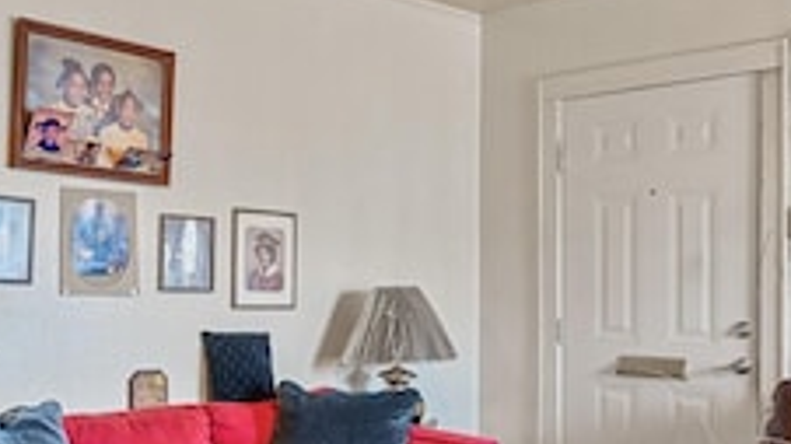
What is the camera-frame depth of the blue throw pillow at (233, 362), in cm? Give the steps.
Opposite edges: (201, 366), (274, 366)
Real span across the line of sight ≈ 26.5 cm
Span in the image = 274 - 201 = 73 px
Focal length ≈ 1020 px
Distance = focal length * real span / span in the image = 1020 * 26.5 / 73 = 370.3 cm
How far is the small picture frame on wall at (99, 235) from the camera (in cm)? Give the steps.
Opposite edges: (99, 188), (99, 296)
Real span across the line of sight ≈ 36.1 cm
Span in the image = 296 - 188 = 108 px
Distance = focal length * real span / span in the image = 1020 * 36.1 / 108 = 340.9 cm
